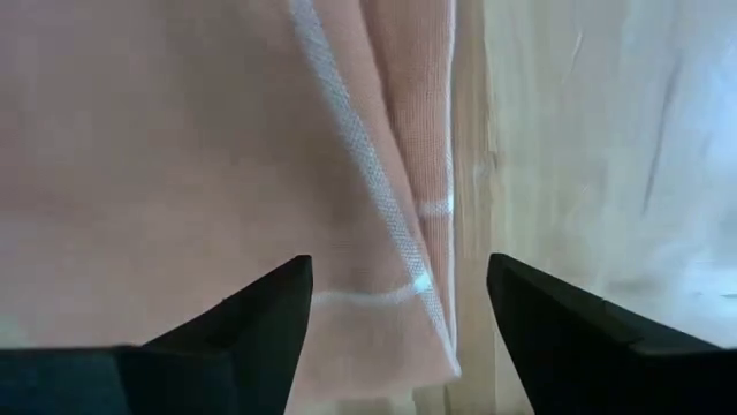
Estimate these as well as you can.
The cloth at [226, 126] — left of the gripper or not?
yep
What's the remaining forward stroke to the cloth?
around 4.4cm
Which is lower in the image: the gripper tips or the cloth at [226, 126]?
the gripper tips
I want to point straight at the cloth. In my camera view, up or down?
up
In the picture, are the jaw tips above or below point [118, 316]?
above
